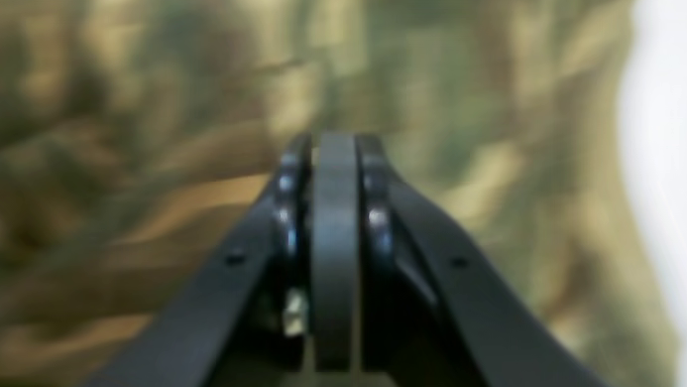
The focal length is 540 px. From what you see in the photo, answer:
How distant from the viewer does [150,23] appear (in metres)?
0.20

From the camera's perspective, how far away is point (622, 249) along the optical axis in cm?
21.6

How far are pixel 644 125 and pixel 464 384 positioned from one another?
19.4cm

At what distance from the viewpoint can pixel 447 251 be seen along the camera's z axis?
84mm

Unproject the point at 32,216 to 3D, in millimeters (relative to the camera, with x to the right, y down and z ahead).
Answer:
(-103, 8, 180)

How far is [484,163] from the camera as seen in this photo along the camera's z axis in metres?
0.21

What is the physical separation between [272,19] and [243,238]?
138 mm

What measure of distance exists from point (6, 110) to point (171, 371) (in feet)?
0.54

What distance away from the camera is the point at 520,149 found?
0.709 ft

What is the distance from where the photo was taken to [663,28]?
225 millimetres

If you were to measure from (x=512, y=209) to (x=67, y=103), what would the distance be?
16.6 cm

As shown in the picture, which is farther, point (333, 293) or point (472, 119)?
point (472, 119)

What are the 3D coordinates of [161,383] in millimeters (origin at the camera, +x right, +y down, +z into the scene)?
(-21, 22, 60)

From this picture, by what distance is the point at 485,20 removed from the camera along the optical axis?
21.7 cm

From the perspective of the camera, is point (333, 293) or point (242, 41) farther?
point (242, 41)

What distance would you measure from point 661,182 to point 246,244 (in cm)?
19.4

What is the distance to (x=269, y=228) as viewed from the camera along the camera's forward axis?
9.1 centimetres

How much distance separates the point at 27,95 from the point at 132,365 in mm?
161

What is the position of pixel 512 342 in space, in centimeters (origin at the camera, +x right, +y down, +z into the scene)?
(2.1, 1.8, 6.6)

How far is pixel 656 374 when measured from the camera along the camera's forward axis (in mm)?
210

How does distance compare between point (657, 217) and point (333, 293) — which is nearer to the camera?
point (333, 293)
